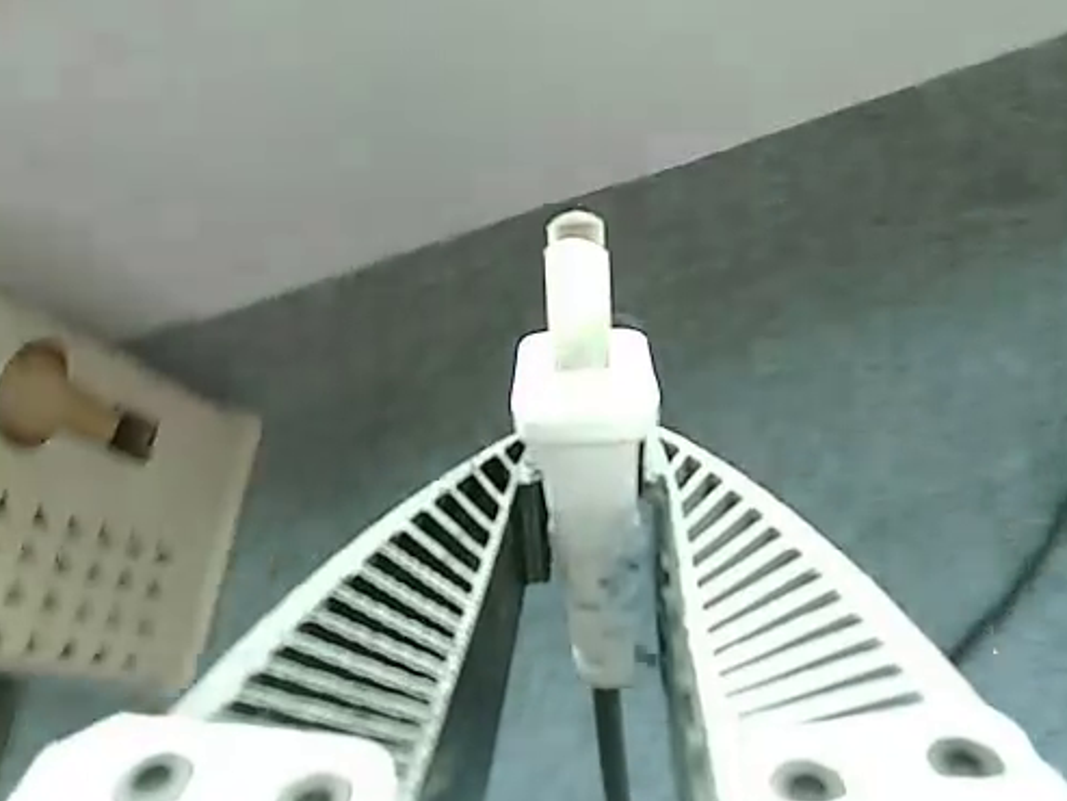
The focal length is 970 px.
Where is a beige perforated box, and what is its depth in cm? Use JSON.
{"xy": [50, 527], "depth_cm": 38.6}
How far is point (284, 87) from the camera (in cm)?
40.2
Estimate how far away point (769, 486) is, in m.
0.36
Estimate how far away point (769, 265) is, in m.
0.40
